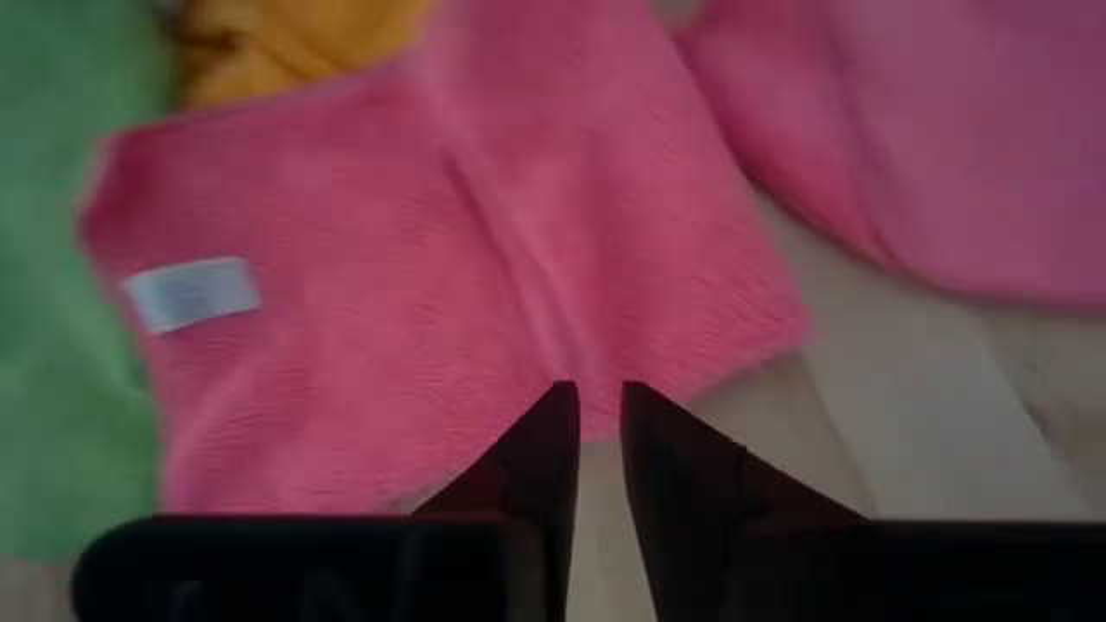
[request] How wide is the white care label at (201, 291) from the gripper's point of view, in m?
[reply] The white care label at (201, 291) is roughly 0.021 m across.
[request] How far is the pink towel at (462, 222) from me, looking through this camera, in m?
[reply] The pink towel at (462, 222) has a depth from the camera of 0.189 m.
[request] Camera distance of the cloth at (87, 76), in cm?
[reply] From the lens, the cloth at (87, 76) is about 18.4 cm away.
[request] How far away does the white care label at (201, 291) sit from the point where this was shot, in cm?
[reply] Looking through the camera, the white care label at (201, 291) is about 18.5 cm away.
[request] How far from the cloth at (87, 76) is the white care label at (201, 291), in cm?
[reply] Between the white care label at (201, 291) and the cloth at (87, 76), the distance is 8.1 cm.
